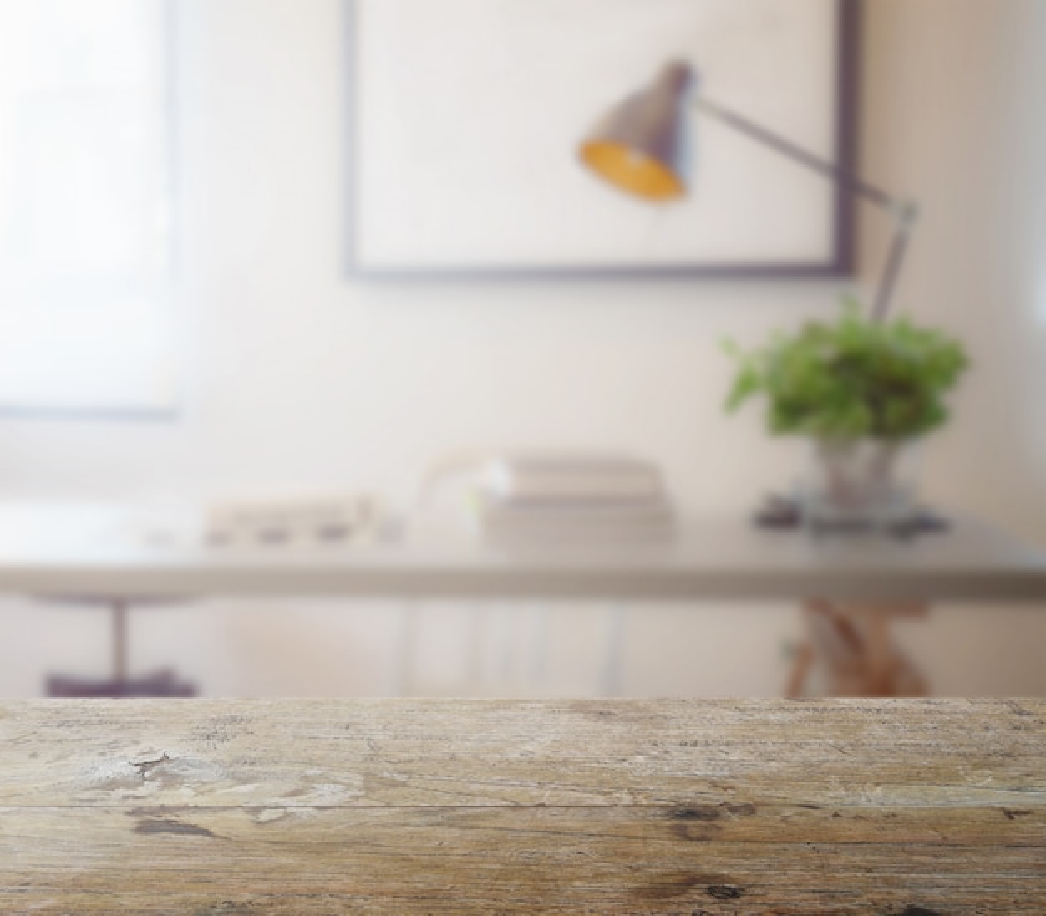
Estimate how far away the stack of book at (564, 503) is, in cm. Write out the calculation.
Endpoints: (477, 498), (668, 495)
True size ≈ 26.3 cm
Apparent size = √((668 - 477)² + (498 - 495)²) = 191 px
Focal length ≈ 1190 px
Distance = focal length · true size / apparent size = 1190 · 26.3 / 191 = 163.9 cm
